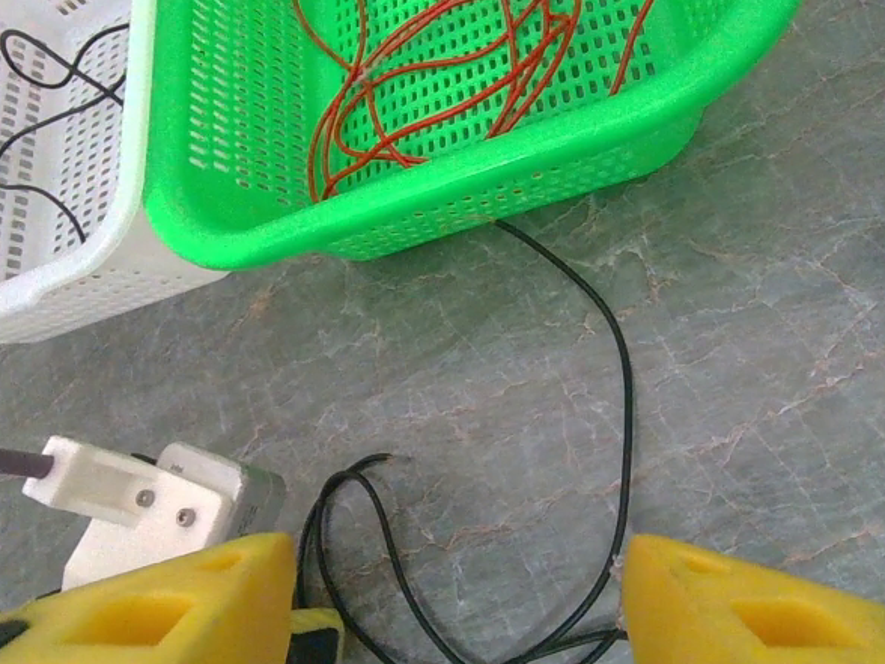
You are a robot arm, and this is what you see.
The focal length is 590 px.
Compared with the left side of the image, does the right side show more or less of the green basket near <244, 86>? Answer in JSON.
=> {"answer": "less"}
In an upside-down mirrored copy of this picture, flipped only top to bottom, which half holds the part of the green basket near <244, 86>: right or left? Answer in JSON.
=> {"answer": "left"}
